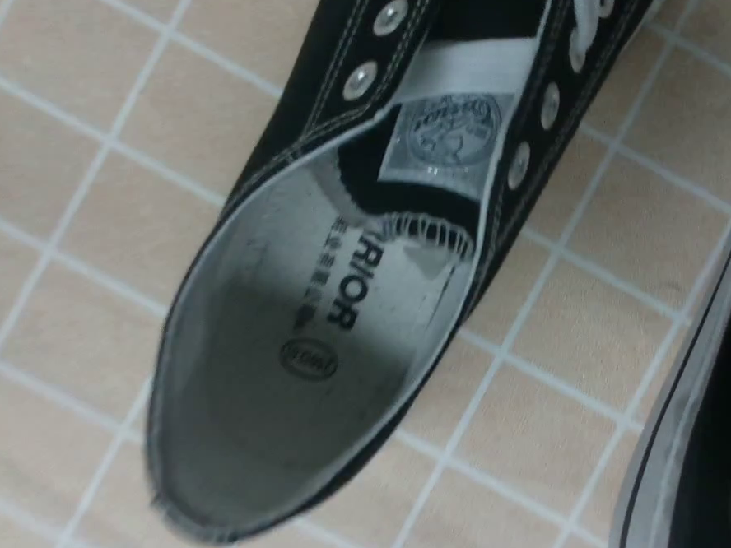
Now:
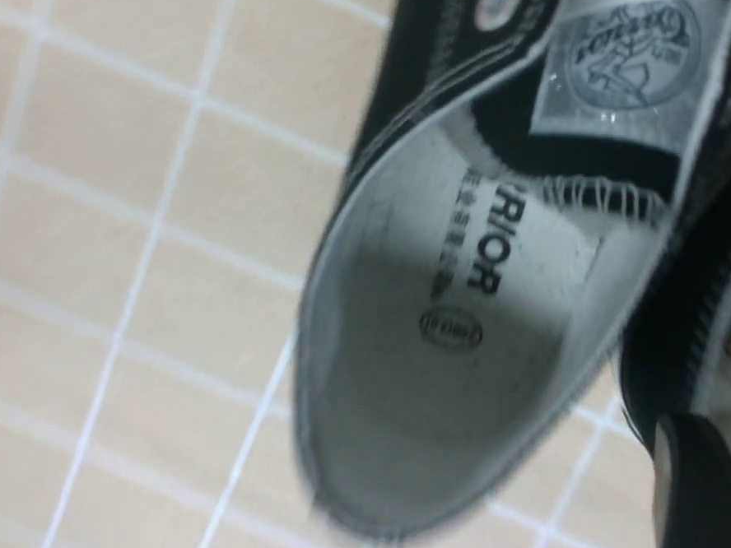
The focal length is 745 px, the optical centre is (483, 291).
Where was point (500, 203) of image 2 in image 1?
[362, 249]
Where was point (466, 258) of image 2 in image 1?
[328, 296]
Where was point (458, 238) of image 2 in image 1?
[322, 277]
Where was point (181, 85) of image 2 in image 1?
[91, 131]
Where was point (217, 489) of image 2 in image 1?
[65, 516]
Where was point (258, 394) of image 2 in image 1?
[119, 420]
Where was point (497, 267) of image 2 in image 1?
[355, 305]
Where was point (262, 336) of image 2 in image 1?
[133, 362]
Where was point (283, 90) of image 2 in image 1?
[185, 143]
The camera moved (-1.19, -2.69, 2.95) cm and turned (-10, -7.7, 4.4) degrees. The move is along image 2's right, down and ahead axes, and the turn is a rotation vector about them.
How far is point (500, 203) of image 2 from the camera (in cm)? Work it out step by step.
In image 1: (362, 249)
Lens distortion: small
Without the rotation = (362, 249) rotated by (10, 7.7, -4.4) degrees = (454, 123)
Parallax in y = 123 - 203 = -80 px
Pixels from centre = 123 - 291 = -168 px
Depth = (focal length · move down - pixels from centre · move ahead) / parallax = (745 · (-2.69) - (-168) · 2.95) / (-80) = (-2004.05 - (-495.6)) / (-80) = -1508.45 / (-80) = 18.9 cm
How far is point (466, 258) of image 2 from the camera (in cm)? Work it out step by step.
In image 1: (328, 296)
Lens distortion: small
Without the rotation = (328, 296) rotated by (10, 7.7, -4.4) degrees = (425, 174)
Parallax in y = 174 - 258 = -84 px
Pixels from centre = 174 - 291 = -117 px
Depth = (focal length · move down - pixels from centre · move ahead) / parallax = (745 · (-2.69) - (-117) · 2.95) / (-84) = (-2004.05 - (-345.15)) / (-84) = -1658.9 / (-84) = 19.7 cm
